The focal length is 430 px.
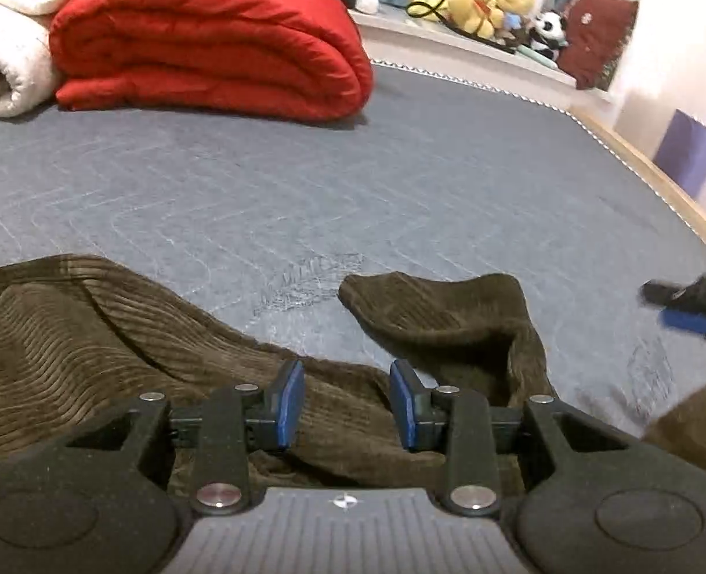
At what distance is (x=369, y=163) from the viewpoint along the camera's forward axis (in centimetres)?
63.0

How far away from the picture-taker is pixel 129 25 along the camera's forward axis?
0.529 metres

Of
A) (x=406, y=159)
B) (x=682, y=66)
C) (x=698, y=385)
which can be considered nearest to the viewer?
(x=698, y=385)

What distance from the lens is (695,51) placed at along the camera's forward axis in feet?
3.726

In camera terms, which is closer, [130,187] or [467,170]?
[130,187]

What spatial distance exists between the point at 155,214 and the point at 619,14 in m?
1.618

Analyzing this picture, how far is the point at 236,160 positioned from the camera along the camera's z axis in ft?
1.860

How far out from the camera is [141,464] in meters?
0.070

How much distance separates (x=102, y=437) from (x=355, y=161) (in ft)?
1.949

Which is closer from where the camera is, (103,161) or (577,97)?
(103,161)

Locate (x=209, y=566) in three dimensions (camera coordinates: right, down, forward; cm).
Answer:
(-1.9, 3.7, 4.7)

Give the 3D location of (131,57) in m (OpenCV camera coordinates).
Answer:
(-0.362, -0.372, 0.583)

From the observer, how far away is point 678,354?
436 mm

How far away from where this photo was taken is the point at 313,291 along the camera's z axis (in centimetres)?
40.0

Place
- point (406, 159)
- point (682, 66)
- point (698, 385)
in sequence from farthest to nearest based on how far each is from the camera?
point (682, 66) → point (406, 159) → point (698, 385)

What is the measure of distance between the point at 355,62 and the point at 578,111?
1.088m

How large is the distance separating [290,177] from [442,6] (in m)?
1.288

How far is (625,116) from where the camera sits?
1428 millimetres

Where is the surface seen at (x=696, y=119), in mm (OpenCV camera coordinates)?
(1189, -560, 1090)

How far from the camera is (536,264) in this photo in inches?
20.34

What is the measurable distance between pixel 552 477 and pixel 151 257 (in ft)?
1.311

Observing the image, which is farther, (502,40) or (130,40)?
(502,40)

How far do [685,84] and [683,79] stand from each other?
0.080 ft
